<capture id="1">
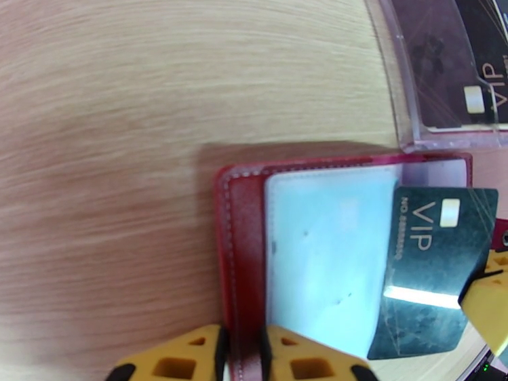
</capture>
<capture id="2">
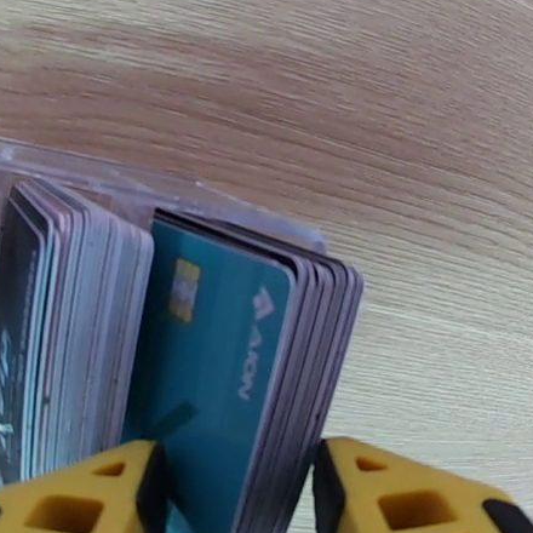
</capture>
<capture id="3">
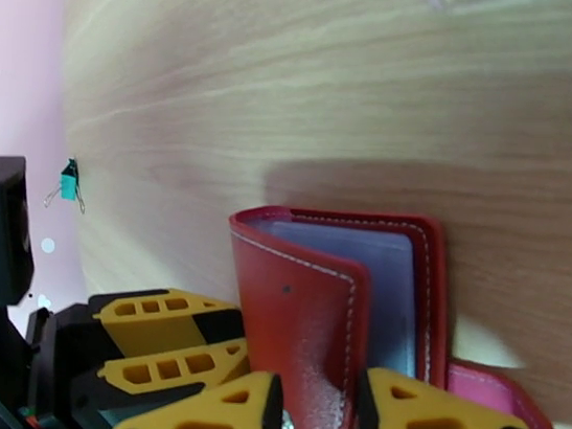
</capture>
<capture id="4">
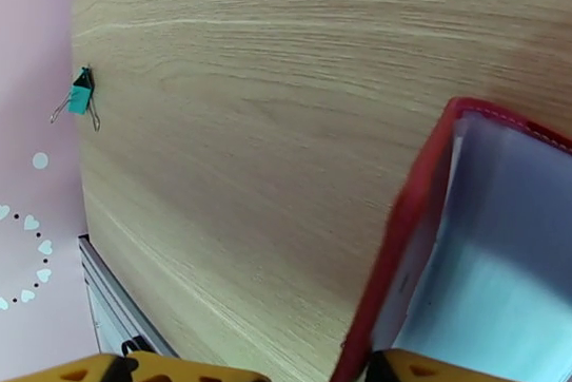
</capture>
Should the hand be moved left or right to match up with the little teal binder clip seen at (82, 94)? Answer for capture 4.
left
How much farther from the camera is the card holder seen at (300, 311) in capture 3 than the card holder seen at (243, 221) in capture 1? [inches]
0.8 inches
